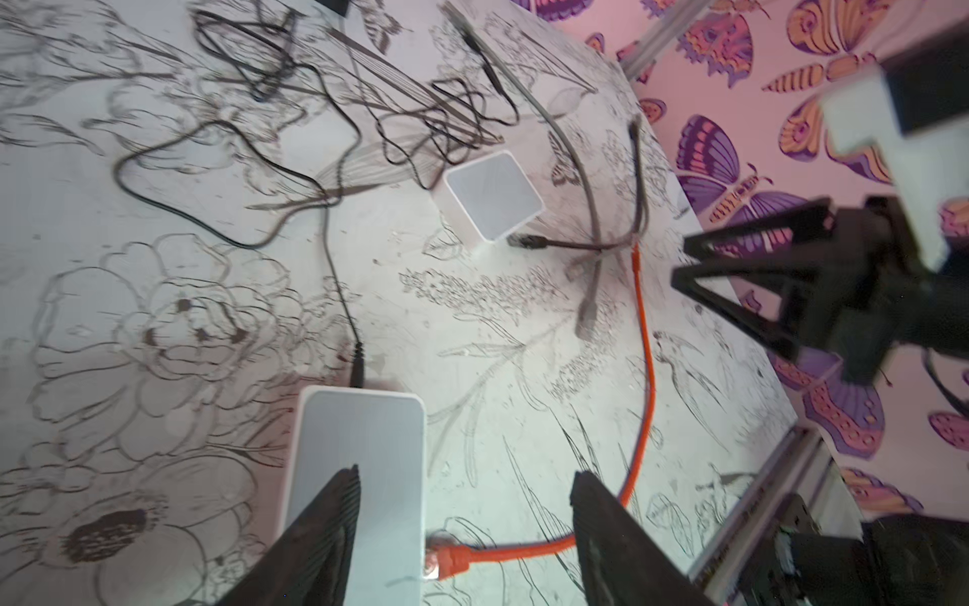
Must the end effector translate rightward to align with the switch seen at [361, 430]?
no
Please estimate how far the switch seen at [361, 430] lies ahead of the gripper tips along its pointing axis. Reply in plain English.
Around 68 millimeters to go.
